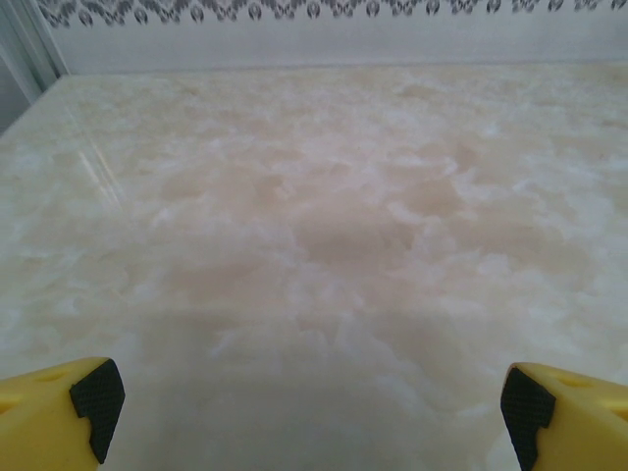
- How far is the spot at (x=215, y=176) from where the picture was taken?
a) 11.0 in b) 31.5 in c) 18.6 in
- a)
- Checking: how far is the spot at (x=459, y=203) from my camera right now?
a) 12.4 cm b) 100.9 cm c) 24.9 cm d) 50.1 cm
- c)
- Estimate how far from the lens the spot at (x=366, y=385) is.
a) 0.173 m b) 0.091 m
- a)
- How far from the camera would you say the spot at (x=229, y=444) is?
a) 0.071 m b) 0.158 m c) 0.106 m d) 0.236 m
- b)
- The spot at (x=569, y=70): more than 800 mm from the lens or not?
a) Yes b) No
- b)
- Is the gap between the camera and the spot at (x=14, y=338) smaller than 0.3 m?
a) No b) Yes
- b)
